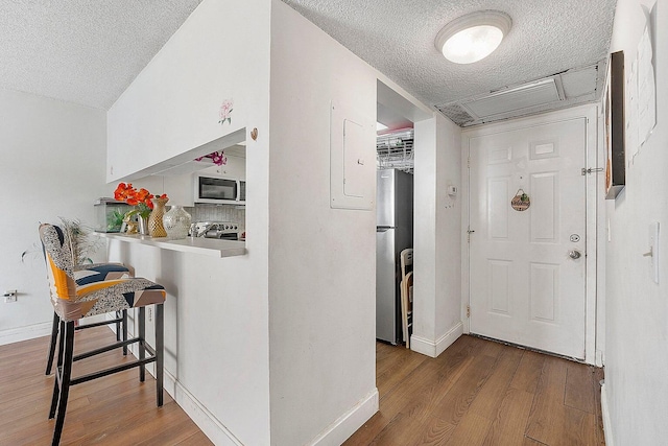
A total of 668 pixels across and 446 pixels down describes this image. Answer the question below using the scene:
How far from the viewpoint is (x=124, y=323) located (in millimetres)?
2436

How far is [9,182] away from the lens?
108 inches

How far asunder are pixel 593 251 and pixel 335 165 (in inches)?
93.8

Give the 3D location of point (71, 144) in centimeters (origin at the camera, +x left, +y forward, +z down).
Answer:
(267, 305, -80)

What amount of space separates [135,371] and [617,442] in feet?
9.58

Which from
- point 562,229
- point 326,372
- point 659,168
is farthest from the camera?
point 562,229

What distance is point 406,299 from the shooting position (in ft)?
9.32

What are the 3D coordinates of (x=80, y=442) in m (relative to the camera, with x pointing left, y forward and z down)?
(1.33, 1.57, 1.15)

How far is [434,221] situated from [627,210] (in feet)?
5.19

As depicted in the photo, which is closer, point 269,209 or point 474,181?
point 269,209

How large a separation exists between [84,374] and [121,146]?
194 centimetres

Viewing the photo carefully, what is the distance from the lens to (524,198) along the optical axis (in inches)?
108

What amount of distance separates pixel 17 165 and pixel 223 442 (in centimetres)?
316

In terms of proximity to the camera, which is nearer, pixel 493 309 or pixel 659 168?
pixel 659 168

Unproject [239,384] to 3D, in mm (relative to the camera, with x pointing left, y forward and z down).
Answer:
(448, 1418, 767)

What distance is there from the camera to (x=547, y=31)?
5.20 feet

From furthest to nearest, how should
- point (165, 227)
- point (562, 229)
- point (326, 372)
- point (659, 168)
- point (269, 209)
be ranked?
point (562, 229) > point (165, 227) > point (326, 372) > point (269, 209) > point (659, 168)

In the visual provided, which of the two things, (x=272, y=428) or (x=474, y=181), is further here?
(x=474, y=181)

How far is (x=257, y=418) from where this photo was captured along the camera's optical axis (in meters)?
1.32

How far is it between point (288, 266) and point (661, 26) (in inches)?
50.6

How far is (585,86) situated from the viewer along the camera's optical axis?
7.16 ft

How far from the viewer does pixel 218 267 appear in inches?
59.7

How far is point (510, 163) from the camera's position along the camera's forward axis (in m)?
2.83
